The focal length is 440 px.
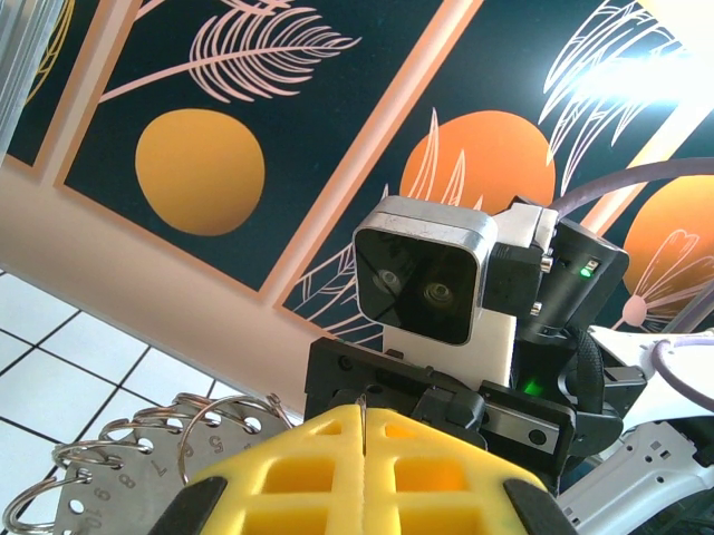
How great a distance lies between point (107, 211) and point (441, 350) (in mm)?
608

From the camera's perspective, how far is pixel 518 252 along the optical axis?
0.452ft

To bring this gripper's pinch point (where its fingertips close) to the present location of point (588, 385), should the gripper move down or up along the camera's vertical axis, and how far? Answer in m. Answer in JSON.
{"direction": "down", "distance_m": 0.028}

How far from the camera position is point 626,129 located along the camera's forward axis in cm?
61.5

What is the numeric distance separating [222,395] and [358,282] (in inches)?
20.41

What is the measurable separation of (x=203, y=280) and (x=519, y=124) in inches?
19.99

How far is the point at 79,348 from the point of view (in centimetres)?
53.0

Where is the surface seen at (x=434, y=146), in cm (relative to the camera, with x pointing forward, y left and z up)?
(61.4, -11.1, 17.2)

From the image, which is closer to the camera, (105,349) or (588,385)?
(588,385)

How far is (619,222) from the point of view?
66.5 centimetres

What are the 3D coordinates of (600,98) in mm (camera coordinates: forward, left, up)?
(599, -337, 235)

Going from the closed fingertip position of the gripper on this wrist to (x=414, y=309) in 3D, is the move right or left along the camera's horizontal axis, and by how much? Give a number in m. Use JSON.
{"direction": "right", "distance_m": 0.019}

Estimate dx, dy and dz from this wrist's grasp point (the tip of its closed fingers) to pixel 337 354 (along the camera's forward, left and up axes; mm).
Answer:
(81, 8, 1)

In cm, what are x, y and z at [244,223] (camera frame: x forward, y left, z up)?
(64.2, 16.0, 6.8)

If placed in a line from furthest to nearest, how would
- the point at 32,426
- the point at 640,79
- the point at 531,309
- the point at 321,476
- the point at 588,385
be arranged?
the point at 640,79 → the point at 32,426 → the point at 588,385 → the point at 531,309 → the point at 321,476

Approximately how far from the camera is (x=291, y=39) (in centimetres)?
55.8

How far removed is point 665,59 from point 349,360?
66.5 centimetres

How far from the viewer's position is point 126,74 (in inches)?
22.23

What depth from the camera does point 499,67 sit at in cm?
57.9

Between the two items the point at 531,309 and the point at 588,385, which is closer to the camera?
the point at 531,309

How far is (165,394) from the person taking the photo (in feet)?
1.81

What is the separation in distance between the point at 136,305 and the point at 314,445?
0.68 meters

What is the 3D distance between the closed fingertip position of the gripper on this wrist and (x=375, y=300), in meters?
0.07

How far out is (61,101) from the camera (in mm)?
573

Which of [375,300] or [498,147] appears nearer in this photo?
[375,300]

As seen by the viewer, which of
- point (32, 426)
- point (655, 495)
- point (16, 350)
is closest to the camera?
point (655, 495)

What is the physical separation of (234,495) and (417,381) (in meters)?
0.11
